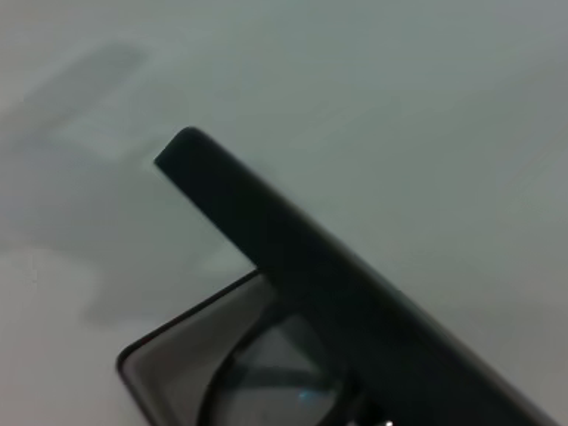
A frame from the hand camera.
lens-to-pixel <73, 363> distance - 33.3 centimeters.
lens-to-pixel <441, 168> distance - 36.6 centimeters.
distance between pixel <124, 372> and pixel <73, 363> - 2.4 centimeters.
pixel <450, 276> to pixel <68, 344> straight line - 14.4 centimeters.
